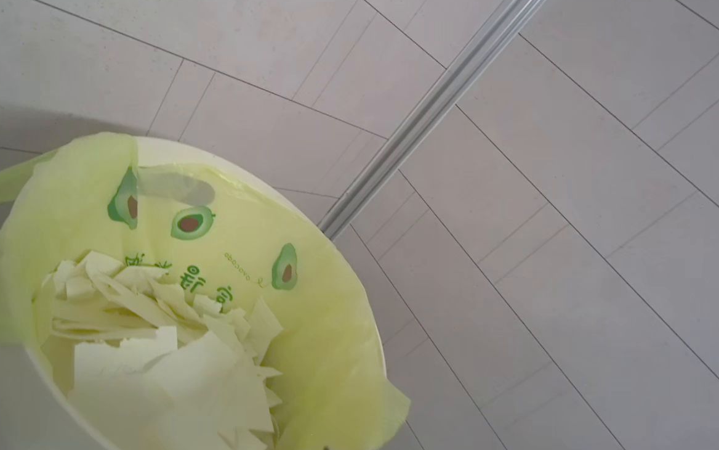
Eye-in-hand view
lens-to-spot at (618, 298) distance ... 55.1 centimetres
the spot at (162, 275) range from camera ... 38.6 centimetres
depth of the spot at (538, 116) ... 60.4 centimetres
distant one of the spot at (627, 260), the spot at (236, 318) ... the spot at (627, 260)
